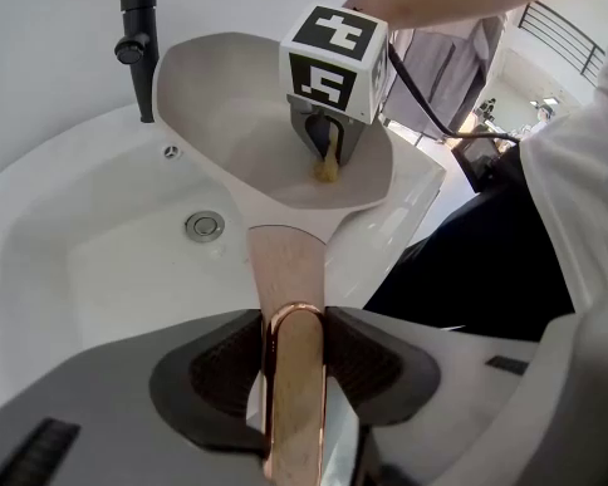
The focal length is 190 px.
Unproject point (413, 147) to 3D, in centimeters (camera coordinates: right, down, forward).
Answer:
(20.9, -17.1, 29.8)

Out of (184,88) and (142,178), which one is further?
(142,178)

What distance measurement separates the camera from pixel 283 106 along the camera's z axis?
0.267 m

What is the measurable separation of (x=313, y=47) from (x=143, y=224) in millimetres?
317

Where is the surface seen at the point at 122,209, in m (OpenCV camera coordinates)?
(-0.269, -0.040, 0.208)

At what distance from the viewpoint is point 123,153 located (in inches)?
6.49

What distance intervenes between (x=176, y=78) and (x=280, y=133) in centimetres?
16.9

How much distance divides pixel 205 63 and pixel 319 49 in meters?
0.187

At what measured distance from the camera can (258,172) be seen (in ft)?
0.802

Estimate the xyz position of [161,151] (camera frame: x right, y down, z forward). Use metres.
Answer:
(-0.197, -0.120, 0.199)

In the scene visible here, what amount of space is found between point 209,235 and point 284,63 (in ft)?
0.800

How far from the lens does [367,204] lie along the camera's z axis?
0.585ft

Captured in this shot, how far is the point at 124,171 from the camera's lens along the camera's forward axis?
18.0cm

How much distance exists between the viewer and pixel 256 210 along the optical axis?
0.383 feet

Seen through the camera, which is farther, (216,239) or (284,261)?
(216,239)

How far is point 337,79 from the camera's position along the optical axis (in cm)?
10.8

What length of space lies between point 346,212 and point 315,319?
86 millimetres

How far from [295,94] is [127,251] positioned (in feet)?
1.003

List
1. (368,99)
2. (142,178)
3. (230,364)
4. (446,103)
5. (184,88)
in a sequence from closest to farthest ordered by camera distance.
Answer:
1. (230,364)
2. (368,99)
3. (184,88)
4. (142,178)
5. (446,103)

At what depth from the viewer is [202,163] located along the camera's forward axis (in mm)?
110

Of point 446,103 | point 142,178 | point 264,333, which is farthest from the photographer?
point 446,103

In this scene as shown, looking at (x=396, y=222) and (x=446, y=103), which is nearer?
(x=396, y=222)

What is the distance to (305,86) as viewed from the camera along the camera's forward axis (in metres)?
0.123
